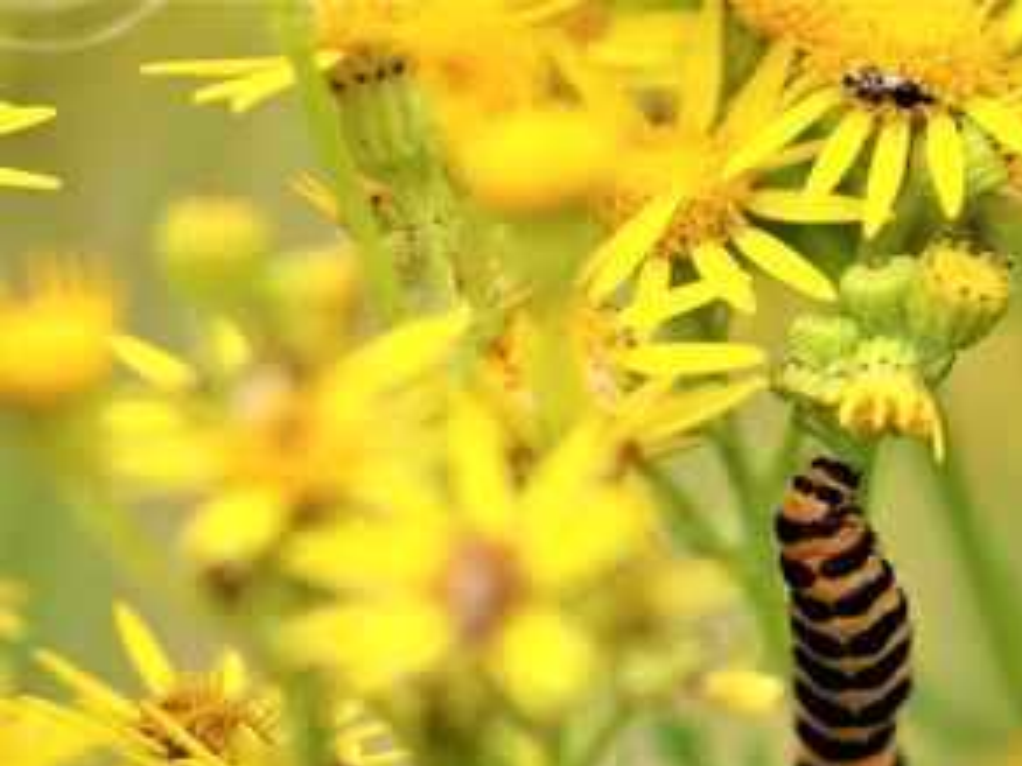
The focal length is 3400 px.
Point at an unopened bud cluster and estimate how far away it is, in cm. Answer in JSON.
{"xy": [894, 337], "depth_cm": 17.2}
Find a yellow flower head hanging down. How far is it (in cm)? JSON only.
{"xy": [204, 743], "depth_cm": 17.1}
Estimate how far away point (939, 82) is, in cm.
17.7
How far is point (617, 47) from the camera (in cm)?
17.7
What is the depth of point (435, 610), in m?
0.147
